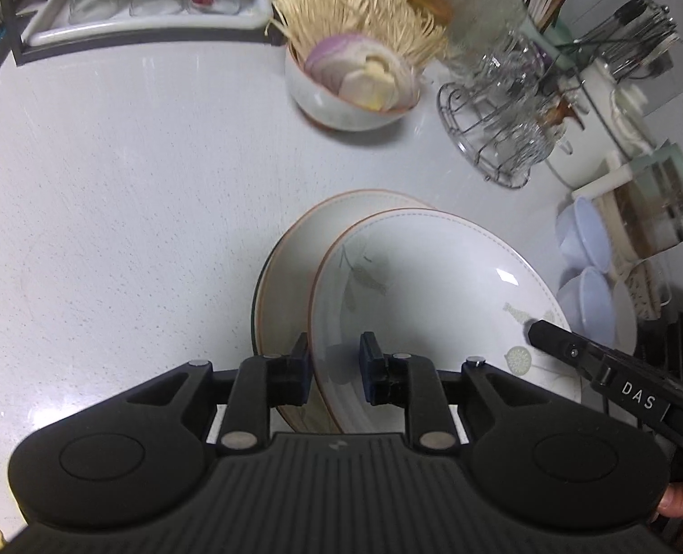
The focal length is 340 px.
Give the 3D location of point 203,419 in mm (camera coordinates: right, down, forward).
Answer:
(-37, 38, 79)

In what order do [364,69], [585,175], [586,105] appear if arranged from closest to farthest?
[364,69] < [586,105] < [585,175]

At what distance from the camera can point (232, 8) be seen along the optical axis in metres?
0.259

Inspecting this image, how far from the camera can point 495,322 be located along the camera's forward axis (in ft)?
0.688

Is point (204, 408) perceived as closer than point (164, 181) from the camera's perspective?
Yes

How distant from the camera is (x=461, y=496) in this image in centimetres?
4.5

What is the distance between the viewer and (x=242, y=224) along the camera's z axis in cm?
22.9

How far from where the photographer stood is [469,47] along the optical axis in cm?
34.6

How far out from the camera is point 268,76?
27.5cm

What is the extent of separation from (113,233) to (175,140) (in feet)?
0.287

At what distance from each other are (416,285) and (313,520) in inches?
6.86

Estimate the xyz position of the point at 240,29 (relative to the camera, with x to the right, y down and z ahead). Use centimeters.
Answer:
(-10.1, -24.7, 26.0)

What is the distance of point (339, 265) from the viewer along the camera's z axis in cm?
17.1

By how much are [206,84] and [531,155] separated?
13.18 inches

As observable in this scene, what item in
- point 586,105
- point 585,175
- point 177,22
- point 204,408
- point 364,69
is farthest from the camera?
point 585,175

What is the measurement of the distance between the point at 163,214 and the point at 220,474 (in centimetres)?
20.0

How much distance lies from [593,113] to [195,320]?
565mm

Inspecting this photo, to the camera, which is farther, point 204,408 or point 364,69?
point 364,69

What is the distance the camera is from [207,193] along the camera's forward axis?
223mm

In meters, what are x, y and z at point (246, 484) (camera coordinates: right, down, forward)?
(-0.016, 0.036, 0.048)

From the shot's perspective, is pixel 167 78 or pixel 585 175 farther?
pixel 585 175

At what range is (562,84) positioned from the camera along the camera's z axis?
1.009 feet

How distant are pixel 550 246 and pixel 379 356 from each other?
1.295 ft
